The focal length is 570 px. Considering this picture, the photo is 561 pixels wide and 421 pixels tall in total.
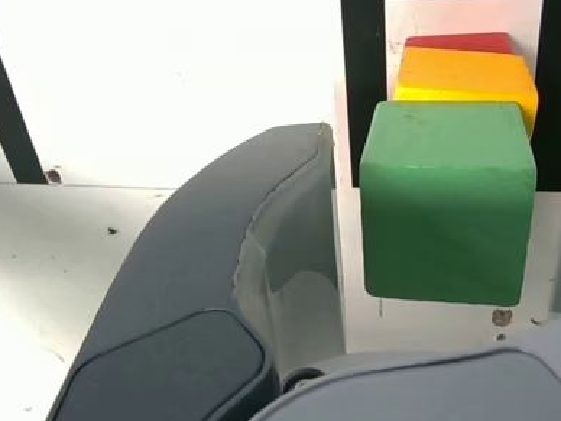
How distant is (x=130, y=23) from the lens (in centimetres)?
25.6

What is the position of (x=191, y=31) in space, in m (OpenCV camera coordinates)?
(-0.039, -0.080, 0.250)

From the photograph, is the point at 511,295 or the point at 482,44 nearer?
the point at 511,295

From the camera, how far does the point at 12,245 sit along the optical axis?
13.88 inches

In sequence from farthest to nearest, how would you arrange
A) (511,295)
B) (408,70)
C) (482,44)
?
(482,44) → (408,70) → (511,295)

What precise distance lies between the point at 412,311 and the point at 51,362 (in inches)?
10.10

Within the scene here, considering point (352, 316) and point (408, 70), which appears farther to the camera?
point (352, 316)

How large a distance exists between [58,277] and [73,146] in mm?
97

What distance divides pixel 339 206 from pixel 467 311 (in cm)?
9.1

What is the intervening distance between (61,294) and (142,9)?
197mm

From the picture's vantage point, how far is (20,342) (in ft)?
1.323

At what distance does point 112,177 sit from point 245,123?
0.085 meters

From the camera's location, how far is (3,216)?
34.1cm

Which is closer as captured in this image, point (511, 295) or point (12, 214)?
point (511, 295)

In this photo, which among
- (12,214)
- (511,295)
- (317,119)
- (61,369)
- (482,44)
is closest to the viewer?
(511,295)

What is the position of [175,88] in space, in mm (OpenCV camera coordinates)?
(-49, -57, 268)

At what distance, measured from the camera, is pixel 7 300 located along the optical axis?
0.382 metres

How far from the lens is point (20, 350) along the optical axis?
16.08 inches

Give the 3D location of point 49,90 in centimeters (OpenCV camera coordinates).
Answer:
(-11.4, -6.0, 28.6)

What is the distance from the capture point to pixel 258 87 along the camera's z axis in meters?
0.257

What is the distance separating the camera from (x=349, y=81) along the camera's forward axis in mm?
244

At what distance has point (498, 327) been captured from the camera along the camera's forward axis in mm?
296
